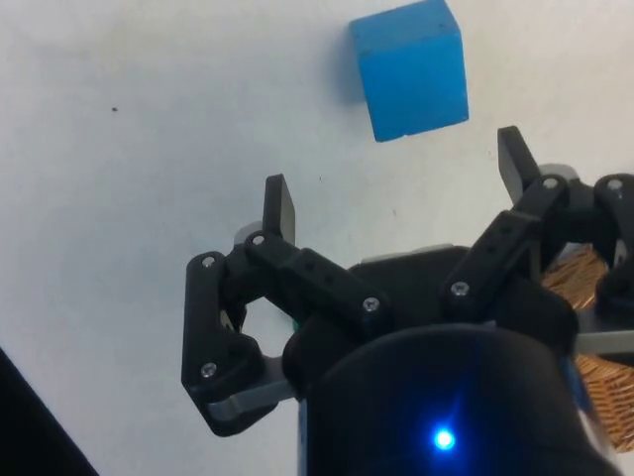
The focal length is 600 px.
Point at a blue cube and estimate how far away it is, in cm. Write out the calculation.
Position in the image: (411, 67)
Edges: (361, 81), (462, 57)
Apparent size = √((462 - 361)² + (81 - 57)²) = 104 px
Real size ≈ 4.9 cm
Distance = focal length · real size / apparent size = 600 · 4.9 / 104 = 28.3 cm
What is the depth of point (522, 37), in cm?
33.5
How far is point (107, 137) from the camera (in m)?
0.370
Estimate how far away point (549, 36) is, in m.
0.336
